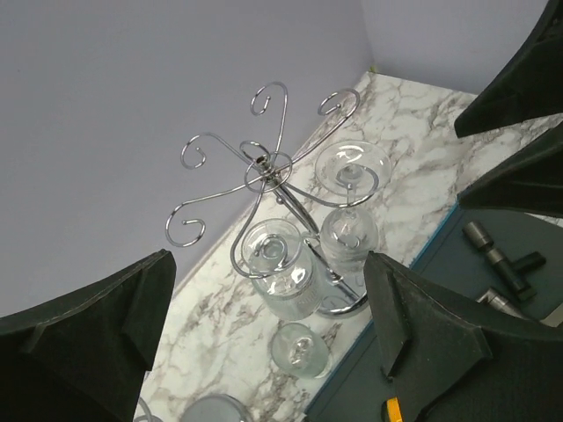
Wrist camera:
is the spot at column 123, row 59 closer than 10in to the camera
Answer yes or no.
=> No.
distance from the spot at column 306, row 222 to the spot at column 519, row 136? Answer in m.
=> Approximately 0.495m.
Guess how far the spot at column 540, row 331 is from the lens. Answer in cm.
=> Approximately 6.4cm.
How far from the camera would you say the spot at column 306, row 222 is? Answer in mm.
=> Approximately 420mm.
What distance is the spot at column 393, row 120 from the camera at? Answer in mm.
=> Approximately 774mm.
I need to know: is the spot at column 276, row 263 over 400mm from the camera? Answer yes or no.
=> No.
